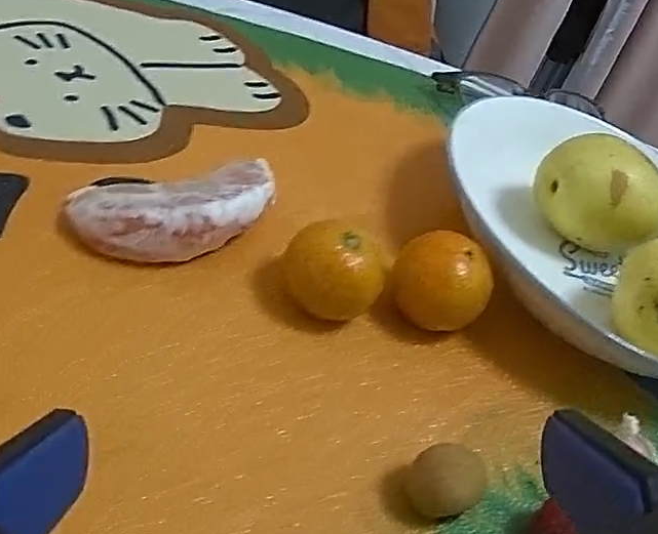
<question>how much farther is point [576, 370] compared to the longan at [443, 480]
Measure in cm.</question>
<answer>8.9 cm</answer>
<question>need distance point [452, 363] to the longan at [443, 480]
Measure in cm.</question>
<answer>7.5 cm</answer>
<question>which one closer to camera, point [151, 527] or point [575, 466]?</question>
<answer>point [575, 466]</answer>
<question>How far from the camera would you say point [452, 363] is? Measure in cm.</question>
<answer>30.7 cm</answer>
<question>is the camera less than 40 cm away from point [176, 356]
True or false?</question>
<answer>true</answer>
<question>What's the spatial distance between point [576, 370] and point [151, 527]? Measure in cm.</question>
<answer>20.2 cm</answer>
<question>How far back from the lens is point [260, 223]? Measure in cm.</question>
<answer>33.1 cm</answer>
